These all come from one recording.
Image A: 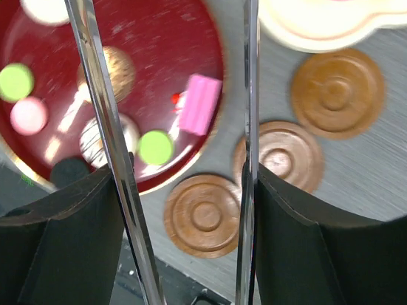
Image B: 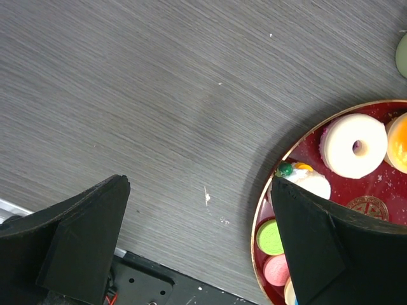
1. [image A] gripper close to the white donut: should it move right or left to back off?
Right.
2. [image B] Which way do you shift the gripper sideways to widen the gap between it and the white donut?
Left.
